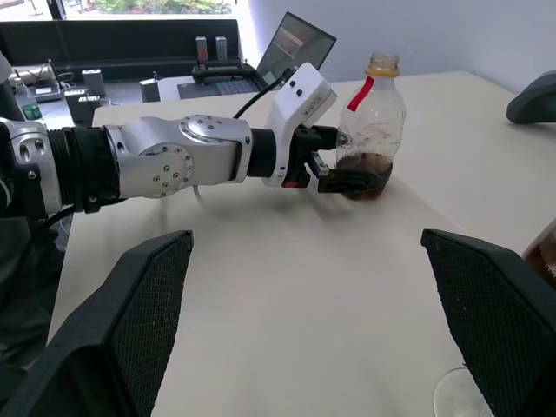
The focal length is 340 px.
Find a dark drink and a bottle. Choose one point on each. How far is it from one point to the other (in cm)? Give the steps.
Dark drink: at (375, 162), depth: about 35.8 cm
Bottle: at (373, 115), depth: about 33.3 cm
Gap across the image: about 4.4 cm
Depth gap = 35.8 - 33.3 = 2.5 cm
Straight-line distance = sqrt(gap across the image^2 + depth gap^2) = sqrt(4.4^2 + 2.5^2) = 5.1 cm
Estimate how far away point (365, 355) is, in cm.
25.0
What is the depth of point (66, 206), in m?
0.356
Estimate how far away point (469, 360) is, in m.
0.080
